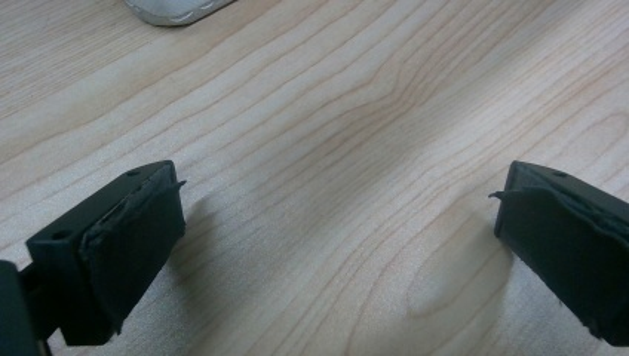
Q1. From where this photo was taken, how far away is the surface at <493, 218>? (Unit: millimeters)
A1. 103 mm

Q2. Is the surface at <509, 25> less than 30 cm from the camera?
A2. yes

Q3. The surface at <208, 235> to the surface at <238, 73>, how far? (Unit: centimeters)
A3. 6.1 cm

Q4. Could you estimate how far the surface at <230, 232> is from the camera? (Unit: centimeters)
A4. 10.0 cm

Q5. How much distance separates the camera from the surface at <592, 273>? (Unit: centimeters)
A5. 6.1 cm

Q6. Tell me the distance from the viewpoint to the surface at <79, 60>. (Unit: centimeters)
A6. 12.3 cm

